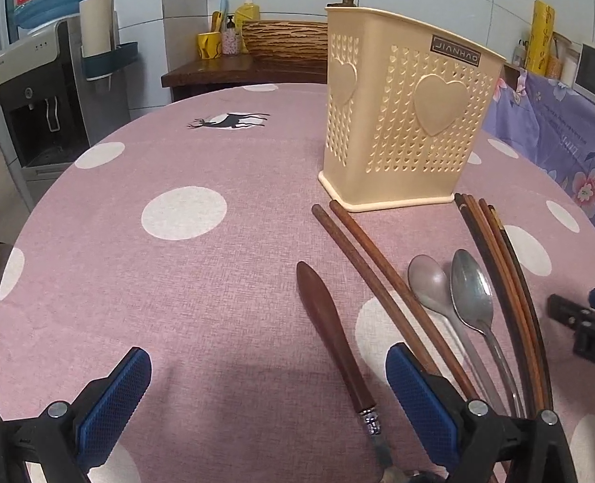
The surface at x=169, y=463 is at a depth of 93 millimeters.
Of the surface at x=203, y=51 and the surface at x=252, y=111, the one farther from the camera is the surface at x=203, y=51.
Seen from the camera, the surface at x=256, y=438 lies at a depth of 108 millimeters.
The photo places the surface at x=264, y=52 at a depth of 711 millimeters.
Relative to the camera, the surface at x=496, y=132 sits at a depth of 656 millimeters.
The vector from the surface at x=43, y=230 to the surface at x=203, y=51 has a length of 953 millimeters.
